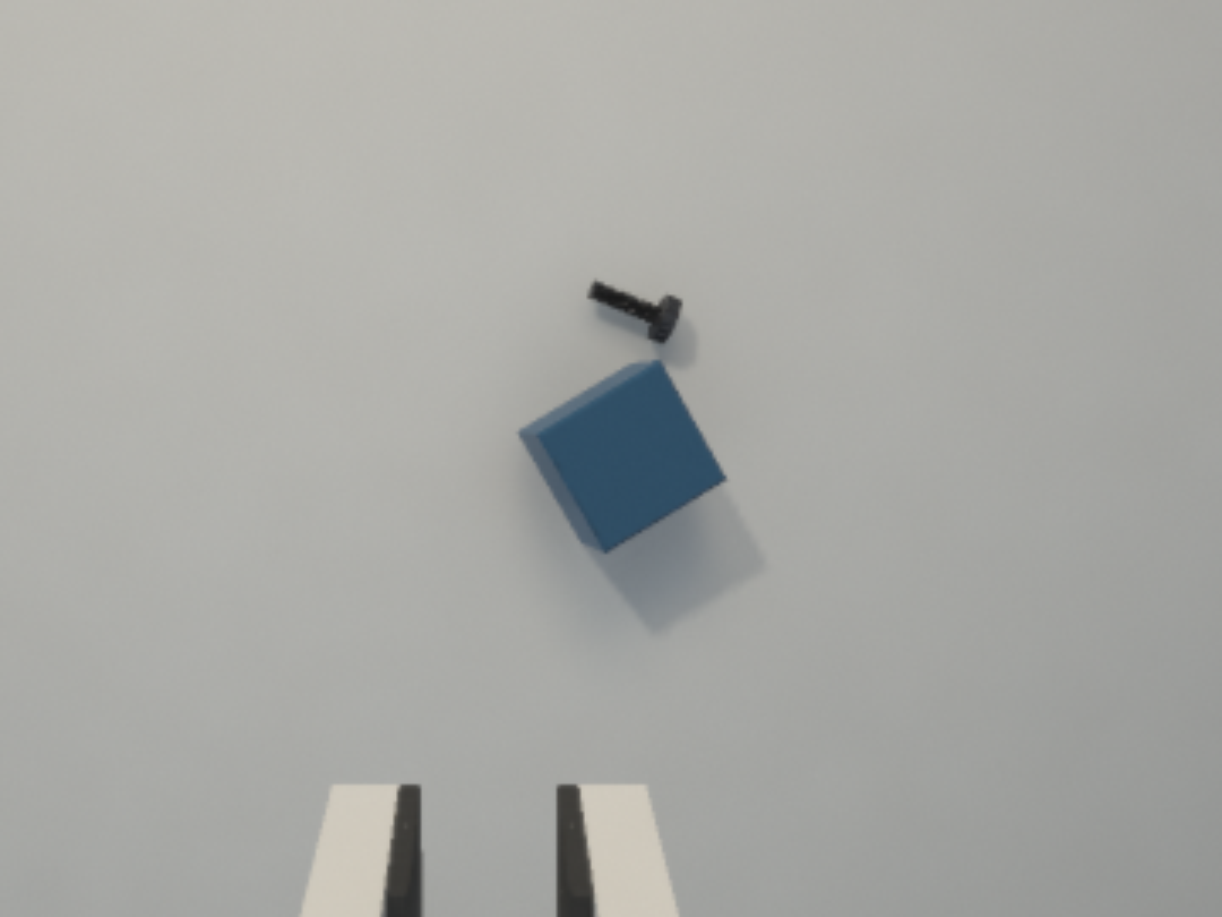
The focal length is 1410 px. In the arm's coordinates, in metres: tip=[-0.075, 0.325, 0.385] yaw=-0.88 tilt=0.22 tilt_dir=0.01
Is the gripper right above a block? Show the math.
Block: pixel (622, 456)
Where the gripper would land: (350, 544)
Offset right in the picture ≈ 0.074 m
Offset up in the picture ≈ 0.027 m
Picture right, in the arm's axes = (cos(yaw), sin(yaw)) = (cos(-0.88), sin(-0.88)) = (0.637, -0.771)
Picture up, in the arm's axes = (-sin(yaw), cos(yaw)) = (0.771, 0.637)
Move = offset right * picture right + offset up * picture up = 0.074 * (0.637, -0.771) + 0.027 * (0.771, 0.637) = (0.068, -0.040) m
New position = tip + move = (-0.075, 0.325) + (0.068, -0.040) = (-0.007, 0.285) m
Length of the move = sqrt(0.068^2 + (-0.040)^2) = 0.079 m
Lined up (within 0.02 m)? 0.079 >= 0.02, so no
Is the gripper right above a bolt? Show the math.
Bolt: pixel (643, 310)
Where the gripper would land: (350, 544)
Offset right in the picture ≈ 0.087 m
Offset up in the picture ≈ 0.069 m
Picture right, in the arm's axes = (cos(yaw), sin(yaw)) = (cos(-0.88), sin(-0.88)) = (0.637, -0.771)
Picture up, in the arm's axes = (-sin(yaw), cos(yaw)) = (0.771, 0.637)
Move = offset right * picture right + offset up * picture up = 0.087 * (0.637, -0.771) + 0.069 * (0.771, 0.637) = (0.109, -0.023) m
New position = tip + move = (-0.075, 0.325) + (0.109, -0.023) = (0.034, 0.302) m
Length of the move = sqrt(0.109^2 + (-0.023)^2) = 0.111 m
Lined up (within 0.02 m)? 0.111 >= 0.02, so no
